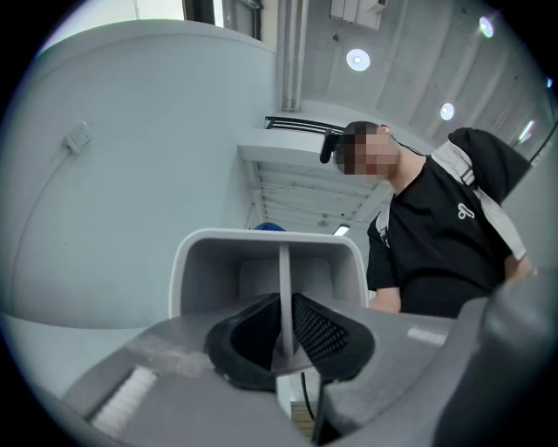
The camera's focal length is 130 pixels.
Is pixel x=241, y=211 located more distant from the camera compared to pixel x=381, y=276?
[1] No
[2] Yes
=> [2]
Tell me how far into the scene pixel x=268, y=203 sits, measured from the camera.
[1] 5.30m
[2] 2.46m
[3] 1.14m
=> [2]
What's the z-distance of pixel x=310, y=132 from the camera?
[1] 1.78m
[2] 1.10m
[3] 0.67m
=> [1]
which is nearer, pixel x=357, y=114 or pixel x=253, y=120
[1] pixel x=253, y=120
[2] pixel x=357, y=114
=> [1]
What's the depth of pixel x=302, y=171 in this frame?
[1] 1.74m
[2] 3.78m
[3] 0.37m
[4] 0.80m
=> [1]
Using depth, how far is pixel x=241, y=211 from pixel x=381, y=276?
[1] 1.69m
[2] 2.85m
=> [1]
